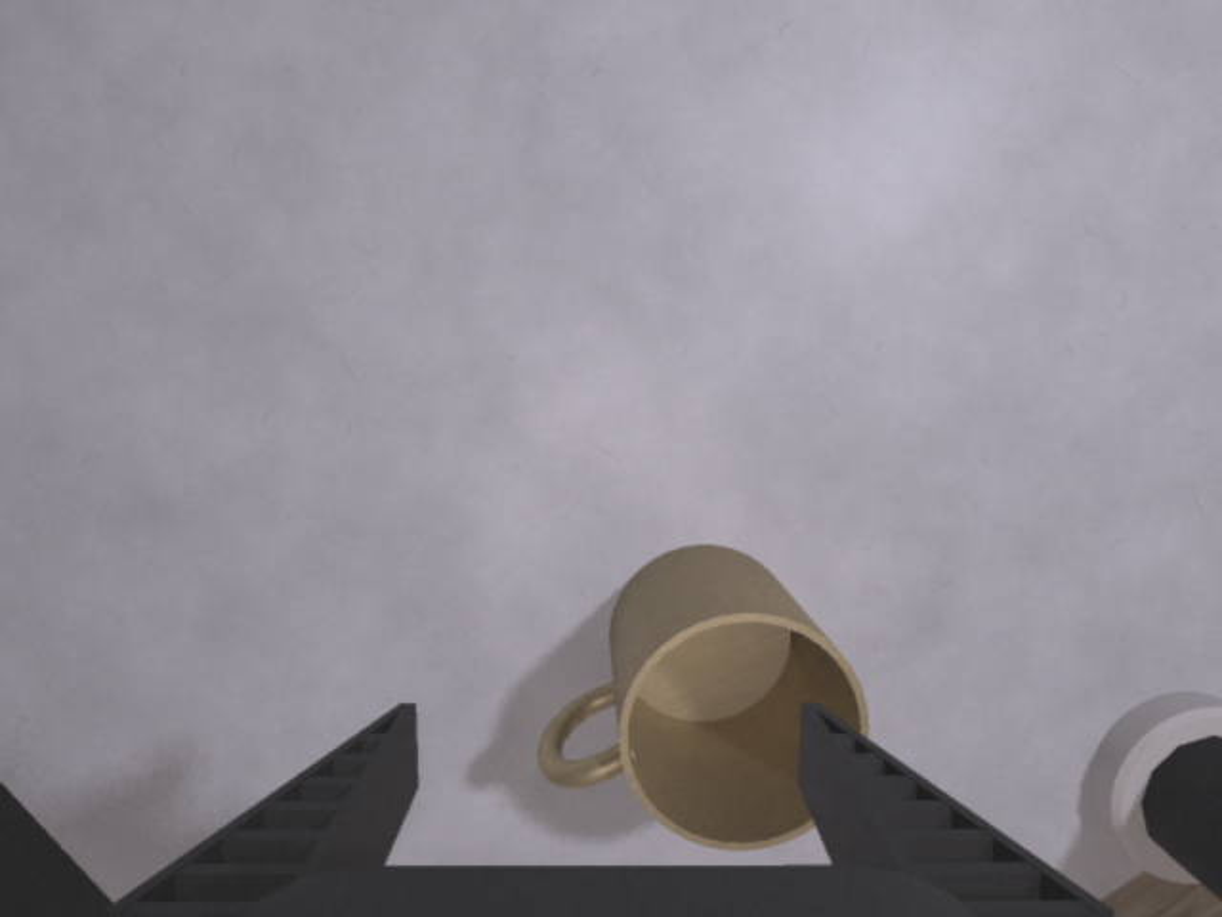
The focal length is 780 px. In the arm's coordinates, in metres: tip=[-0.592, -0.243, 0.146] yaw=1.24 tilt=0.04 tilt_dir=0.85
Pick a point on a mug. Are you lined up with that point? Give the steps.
Mug: at (709, 700)
Spot straight below the gripper: (592, 520)
Gap right in the image: about 0.055 m
Gap up in the image: about -0.086 m
Image right, in the arm's axes = (cos(yaw), sin(yaw)) = (cos(1.24), sin(1.24)) = (0.325, 0.946)
Image up, in the arm's axes = (-sin(yaw), cos(yaw)) = (-0.946, 0.325)
Move = gap right * image right + gap up * image up = 0.055 * (0.325, 0.946) + (-0.086) * (-0.946, 0.325) = (0.099, 0.024) m
New position = tip + move = (-0.592, -0.243) + (0.099, 0.024) = (-0.493, -0.219) m
Distance to move = sqrt(0.099^2 + 0.024^2) = 0.102 m
Lined up (within 0.02 m)? 0.102 >= 0.02, so no
